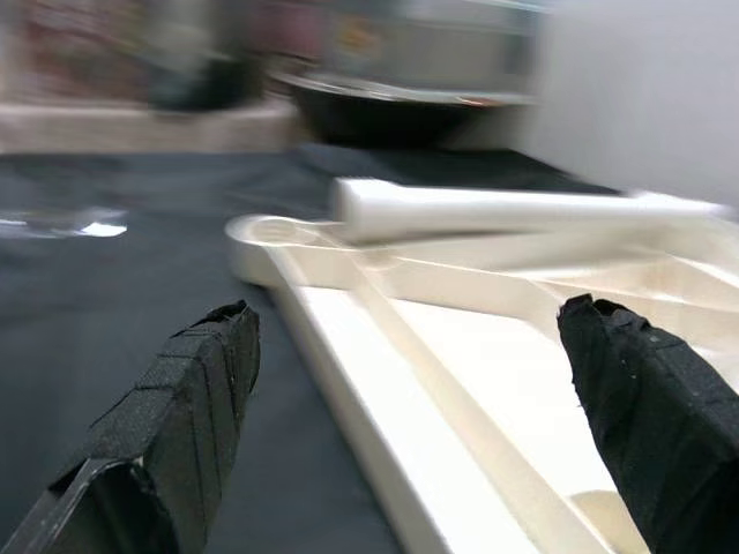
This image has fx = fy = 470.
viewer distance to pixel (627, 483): 77 mm
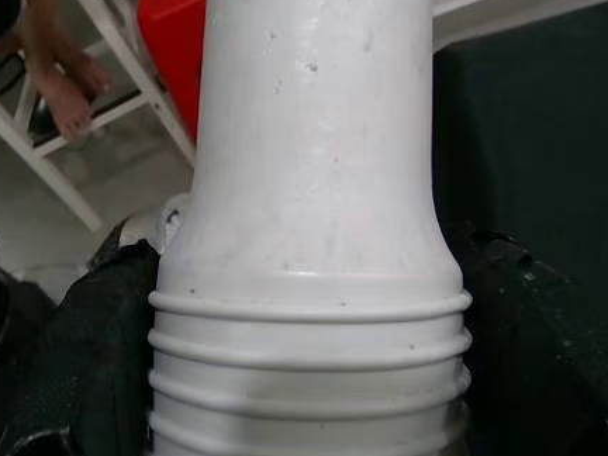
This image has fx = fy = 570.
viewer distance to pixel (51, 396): 61 mm
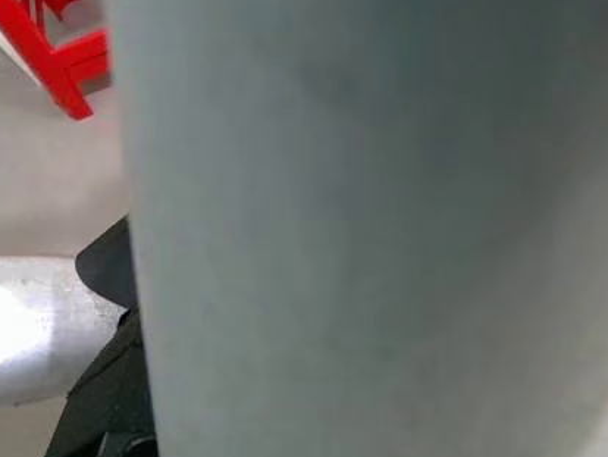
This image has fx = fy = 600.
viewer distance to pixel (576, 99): 42 mm
